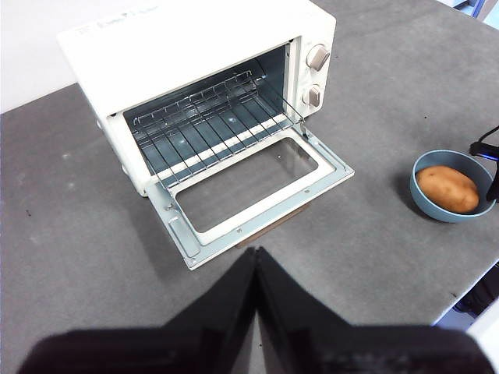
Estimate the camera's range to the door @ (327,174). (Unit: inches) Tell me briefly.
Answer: From the viewpoint of this photo, the door @ (327,174) is 21.8 inches away.
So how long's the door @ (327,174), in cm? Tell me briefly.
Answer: The estimate for the length of the door @ (327,174) is 28.7 centimeters.
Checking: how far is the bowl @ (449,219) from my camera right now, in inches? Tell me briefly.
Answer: From where the picture was taken, the bowl @ (449,219) is about 20.4 inches away.
